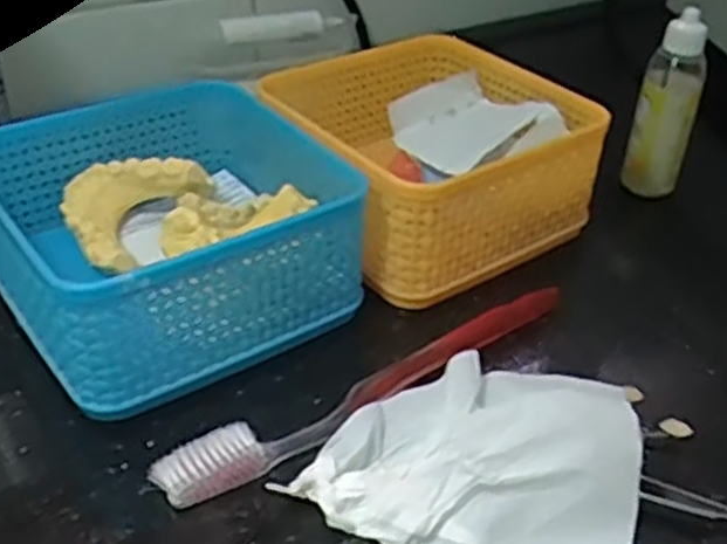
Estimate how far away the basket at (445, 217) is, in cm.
43.3
